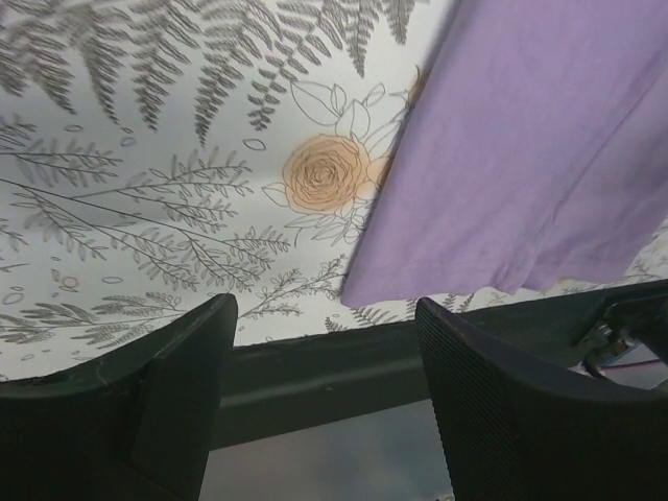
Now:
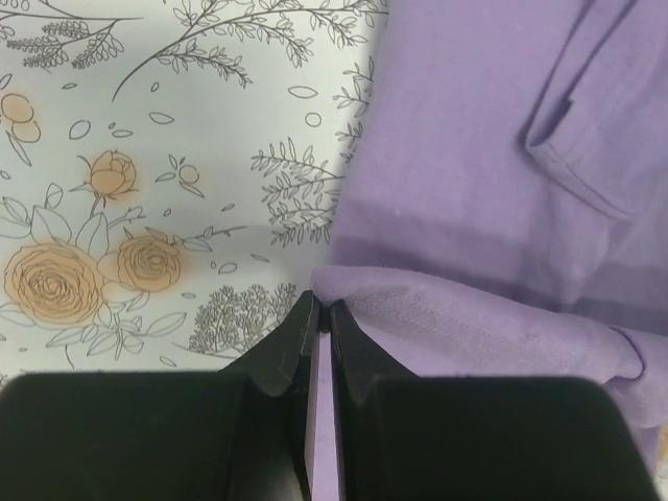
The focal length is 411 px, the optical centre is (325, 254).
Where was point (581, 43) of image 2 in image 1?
out of view
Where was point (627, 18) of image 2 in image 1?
out of view
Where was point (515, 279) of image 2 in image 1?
out of view
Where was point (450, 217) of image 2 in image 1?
out of view
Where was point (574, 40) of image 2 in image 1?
out of view
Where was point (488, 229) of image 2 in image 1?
out of view
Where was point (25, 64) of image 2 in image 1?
out of view
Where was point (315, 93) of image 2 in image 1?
out of view
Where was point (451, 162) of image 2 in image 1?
out of view
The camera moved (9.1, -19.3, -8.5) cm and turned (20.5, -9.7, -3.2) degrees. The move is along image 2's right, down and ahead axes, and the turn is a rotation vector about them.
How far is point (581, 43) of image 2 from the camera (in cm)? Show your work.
Match in image 1: out of view, so can't triangulate
Depth ~ 16.9 cm
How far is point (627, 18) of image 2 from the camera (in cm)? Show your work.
Match in image 1: out of view, so can't triangulate
Depth ~ 16.3 cm
